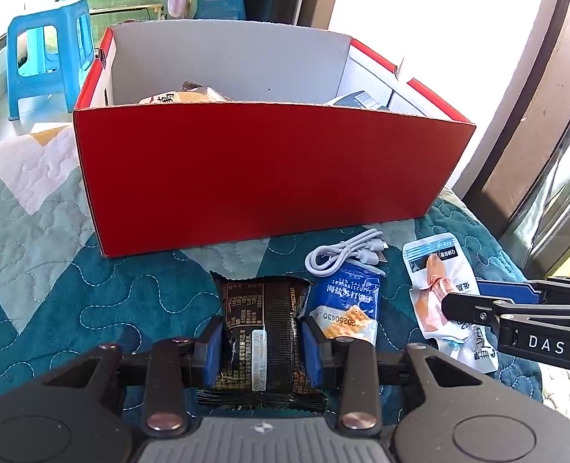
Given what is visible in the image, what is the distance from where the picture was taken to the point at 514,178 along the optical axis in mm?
616

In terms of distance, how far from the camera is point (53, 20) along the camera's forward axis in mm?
785

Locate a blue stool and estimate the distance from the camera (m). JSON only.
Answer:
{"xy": [48, 55], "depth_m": 1.080}

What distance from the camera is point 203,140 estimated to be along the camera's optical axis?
15.9 cm

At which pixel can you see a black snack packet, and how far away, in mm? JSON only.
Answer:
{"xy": [261, 321], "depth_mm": 135}

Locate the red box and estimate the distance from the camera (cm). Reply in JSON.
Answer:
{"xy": [265, 179], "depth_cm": 19.5}

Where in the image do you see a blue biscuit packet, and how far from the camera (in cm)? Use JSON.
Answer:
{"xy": [347, 304], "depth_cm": 19.8}

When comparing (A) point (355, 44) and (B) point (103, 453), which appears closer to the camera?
(B) point (103, 453)

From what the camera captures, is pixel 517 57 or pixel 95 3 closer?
pixel 517 57

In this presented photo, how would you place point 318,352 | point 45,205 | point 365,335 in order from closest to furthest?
1. point 318,352
2. point 365,335
3. point 45,205

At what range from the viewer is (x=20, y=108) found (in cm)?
97.0

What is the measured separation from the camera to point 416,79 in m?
0.279

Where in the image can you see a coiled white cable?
[343, 250]

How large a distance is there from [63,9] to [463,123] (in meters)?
1.274

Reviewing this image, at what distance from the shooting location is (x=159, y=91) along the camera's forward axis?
31.8 centimetres

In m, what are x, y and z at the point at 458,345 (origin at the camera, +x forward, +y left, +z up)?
(0.195, -0.119, -0.076)

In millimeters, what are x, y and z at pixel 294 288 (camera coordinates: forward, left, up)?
(147, -4, -25)

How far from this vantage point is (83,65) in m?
1.019

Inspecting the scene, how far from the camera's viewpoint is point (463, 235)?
0.303m

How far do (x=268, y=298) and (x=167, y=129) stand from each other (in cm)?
9.2

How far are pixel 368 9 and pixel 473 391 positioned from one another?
1080 millimetres

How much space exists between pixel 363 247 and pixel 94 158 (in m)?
0.183
